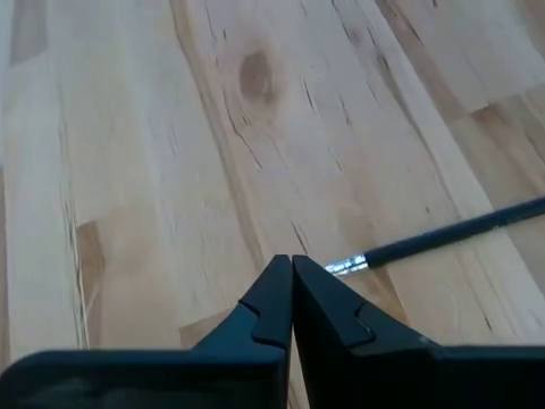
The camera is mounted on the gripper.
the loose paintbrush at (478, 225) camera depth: 13.7 cm
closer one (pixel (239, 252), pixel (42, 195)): Pixel (239, 252)
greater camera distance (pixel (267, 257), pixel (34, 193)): Pixel (34, 193)
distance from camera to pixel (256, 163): 16.8 cm
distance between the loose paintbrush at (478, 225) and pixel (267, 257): 8.1 cm
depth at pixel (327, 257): 14.7 cm
